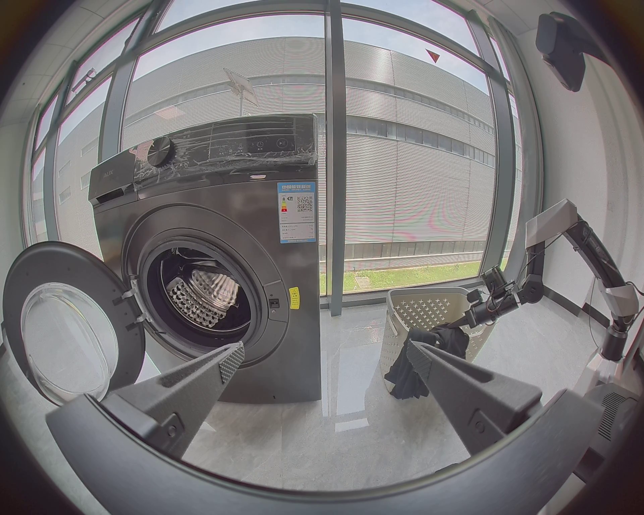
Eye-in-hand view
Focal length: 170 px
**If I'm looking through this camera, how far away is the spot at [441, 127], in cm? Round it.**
roughly 84 cm

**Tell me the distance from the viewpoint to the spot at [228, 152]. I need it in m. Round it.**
roughly 0.25 m

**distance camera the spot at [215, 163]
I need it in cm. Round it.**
roughly 25 cm

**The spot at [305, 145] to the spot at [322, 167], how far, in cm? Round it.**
roughly 65 cm

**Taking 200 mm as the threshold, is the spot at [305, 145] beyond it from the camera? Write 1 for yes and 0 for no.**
1

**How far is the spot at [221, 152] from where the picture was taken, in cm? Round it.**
roughly 24 cm

